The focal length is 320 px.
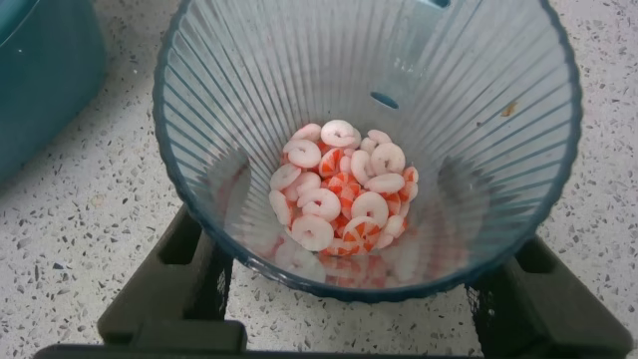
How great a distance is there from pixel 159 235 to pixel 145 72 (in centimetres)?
9.6

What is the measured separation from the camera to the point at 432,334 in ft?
0.495

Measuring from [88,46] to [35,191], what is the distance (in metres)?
0.084

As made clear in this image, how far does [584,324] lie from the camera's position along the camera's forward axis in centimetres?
6.7

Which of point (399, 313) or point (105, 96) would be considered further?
point (105, 96)

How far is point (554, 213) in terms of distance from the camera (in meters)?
0.162

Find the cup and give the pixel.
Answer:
(248, 100)

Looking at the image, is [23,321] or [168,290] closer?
[168,290]

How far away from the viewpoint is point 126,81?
0.185 metres

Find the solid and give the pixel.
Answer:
(344, 190)

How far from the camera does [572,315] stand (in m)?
0.069

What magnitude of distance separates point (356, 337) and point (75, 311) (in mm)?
136

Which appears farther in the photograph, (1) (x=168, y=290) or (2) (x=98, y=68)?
(2) (x=98, y=68)

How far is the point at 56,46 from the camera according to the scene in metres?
0.129

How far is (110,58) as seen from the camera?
189 mm

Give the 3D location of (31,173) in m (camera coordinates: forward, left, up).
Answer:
(0.173, 0.154, 0.005)

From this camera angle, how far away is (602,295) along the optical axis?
6.01 inches

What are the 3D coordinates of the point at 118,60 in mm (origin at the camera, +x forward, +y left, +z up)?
(189, 117, 72)

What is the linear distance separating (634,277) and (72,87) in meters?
0.284
